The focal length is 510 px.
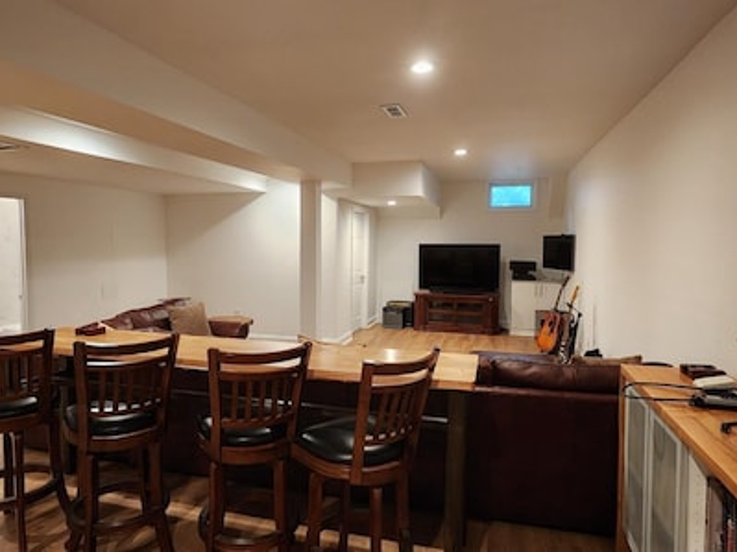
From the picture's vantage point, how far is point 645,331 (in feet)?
11.3

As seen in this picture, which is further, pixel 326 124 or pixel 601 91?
pixel 326 124

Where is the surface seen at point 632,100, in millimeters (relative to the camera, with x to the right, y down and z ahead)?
(1836, -1228, 3681)

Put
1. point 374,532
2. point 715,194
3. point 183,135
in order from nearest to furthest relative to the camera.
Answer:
point 374,532, point 715,194, point 183,135

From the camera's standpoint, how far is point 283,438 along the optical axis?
6.87 ft

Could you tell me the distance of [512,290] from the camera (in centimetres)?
829

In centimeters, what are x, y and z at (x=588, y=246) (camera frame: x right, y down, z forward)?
(242, -33, 581)

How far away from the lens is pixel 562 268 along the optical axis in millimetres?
7250

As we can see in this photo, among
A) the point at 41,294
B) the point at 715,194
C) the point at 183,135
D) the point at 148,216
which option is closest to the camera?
the point at 715,194

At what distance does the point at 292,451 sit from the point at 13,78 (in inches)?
78.2

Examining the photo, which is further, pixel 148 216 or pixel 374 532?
pixel 148 216

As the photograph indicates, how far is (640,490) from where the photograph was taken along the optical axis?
2013 mm

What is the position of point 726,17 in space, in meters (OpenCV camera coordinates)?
(1.56, -1.13, 2.33)

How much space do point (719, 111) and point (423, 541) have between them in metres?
2.43

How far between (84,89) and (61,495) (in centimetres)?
200

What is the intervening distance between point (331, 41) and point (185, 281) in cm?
577

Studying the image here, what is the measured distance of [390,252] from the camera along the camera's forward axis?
9225 mm

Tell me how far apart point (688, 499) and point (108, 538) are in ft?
8.19

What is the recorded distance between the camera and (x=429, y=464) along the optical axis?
8.98 feet

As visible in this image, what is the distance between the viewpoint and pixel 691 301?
262cm

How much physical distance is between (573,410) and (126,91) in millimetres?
2760

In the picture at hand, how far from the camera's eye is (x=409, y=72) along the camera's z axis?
120 inches

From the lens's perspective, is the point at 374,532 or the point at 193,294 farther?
the point at 193,294
